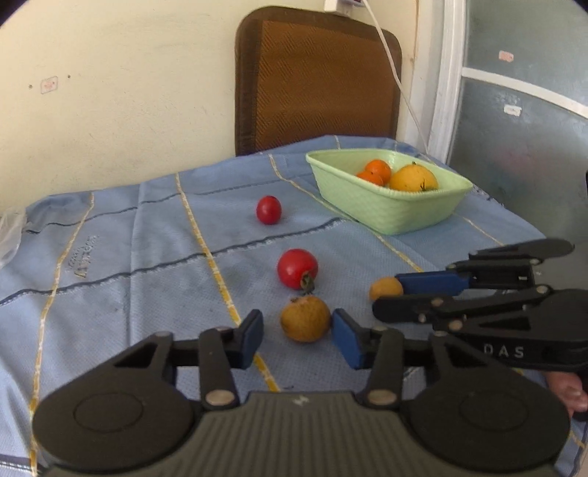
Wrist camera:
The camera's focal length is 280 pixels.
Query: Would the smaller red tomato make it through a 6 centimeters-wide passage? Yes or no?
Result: yes
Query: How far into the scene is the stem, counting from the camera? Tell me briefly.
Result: 19 centimeters or so.
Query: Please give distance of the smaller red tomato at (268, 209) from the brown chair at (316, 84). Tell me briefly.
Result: My estimate is 32 centimeters.
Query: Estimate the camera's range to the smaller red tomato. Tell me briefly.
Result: Close to 27 centimeters.
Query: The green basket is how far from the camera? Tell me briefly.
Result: Somewhere near 25 centimeters.
